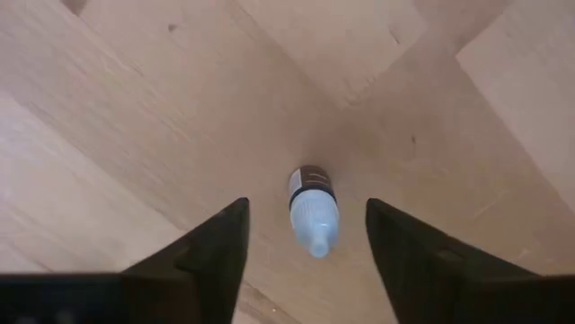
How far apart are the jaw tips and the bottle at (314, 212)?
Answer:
1.1 cm
